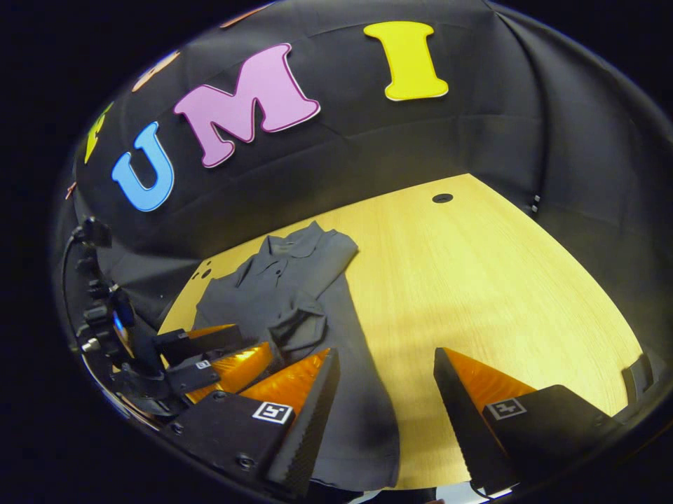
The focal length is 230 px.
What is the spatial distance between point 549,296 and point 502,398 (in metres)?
0.206

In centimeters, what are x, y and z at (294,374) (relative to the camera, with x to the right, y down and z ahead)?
(-2.9, 7.9, 11.2)

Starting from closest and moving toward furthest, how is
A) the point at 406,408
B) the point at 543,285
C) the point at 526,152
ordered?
the point at 406,408
the point at 543,285
the point at 526,152

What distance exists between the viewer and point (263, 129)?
0.464 meters

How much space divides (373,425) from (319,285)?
0.279 meters

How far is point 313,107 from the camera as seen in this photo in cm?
42.5

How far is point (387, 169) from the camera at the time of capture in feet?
1.866

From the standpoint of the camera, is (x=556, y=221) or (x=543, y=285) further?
(x=556, y=221)

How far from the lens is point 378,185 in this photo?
2.009 ft

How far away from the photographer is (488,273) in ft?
0.809

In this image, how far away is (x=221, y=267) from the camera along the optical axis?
2.338ft

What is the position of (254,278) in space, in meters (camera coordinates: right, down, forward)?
(-0.211, 0.074, 0.540)

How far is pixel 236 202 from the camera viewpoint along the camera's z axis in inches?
25.25

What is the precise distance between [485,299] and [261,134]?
605 mm

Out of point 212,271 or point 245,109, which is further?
point 212,271

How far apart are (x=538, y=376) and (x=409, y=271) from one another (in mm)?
245

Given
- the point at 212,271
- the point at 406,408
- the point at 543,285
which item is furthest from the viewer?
the point at 212,271

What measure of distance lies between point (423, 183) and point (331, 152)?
0.281 metres

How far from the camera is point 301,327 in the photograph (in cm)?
28.4

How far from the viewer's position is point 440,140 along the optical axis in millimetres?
485

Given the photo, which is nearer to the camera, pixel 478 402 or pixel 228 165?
pixel 478 402

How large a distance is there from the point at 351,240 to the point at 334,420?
36.0 cm

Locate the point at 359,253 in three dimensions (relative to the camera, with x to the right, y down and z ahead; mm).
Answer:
(44, 4, 425)
